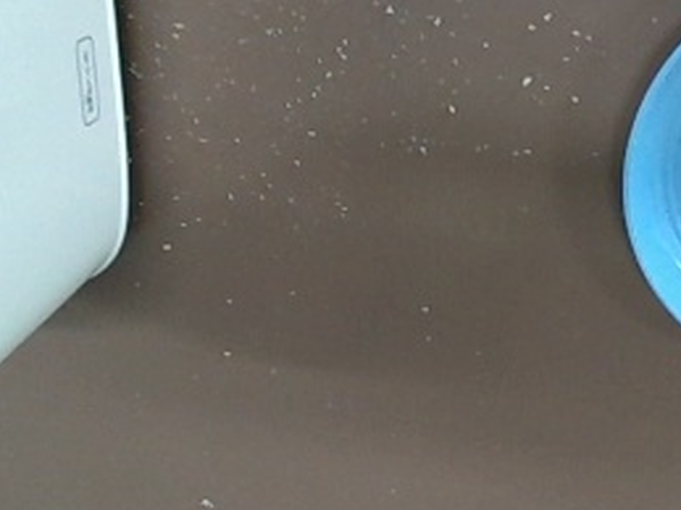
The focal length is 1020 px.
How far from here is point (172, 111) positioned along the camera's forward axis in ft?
1.601

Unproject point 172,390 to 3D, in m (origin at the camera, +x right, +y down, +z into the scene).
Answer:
(-0.086, 0.070, 0.564)

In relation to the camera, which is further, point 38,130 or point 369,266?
point 369,266

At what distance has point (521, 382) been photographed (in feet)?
1.674

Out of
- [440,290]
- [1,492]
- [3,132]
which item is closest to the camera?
[3,132]

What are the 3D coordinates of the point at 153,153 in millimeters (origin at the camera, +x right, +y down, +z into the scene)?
(-87, -49, 501)

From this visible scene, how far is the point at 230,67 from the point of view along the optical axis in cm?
47.0

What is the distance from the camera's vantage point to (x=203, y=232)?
20.26 inches

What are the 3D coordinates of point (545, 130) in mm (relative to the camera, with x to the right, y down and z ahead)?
(92, -56, 446)

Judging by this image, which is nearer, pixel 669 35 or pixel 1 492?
pixel 669 35

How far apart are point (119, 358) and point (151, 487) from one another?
3.31 inches

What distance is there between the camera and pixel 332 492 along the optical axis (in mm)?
571

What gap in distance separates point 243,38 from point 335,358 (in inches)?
6.67

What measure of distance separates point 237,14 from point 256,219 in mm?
101

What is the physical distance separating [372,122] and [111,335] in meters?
0.188

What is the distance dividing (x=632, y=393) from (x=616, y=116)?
0.146m

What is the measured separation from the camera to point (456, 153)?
462 millimetres

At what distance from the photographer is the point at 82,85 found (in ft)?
1.444

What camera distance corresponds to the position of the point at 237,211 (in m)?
0.504

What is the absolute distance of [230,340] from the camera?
0.540 meters

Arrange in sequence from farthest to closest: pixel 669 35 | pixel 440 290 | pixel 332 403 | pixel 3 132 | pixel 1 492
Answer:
pixel 1 492 → pixel 332 403 → pixel 440 290 → pixel 669 35 → pixel 3 132

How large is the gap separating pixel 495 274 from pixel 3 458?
1.007 feet
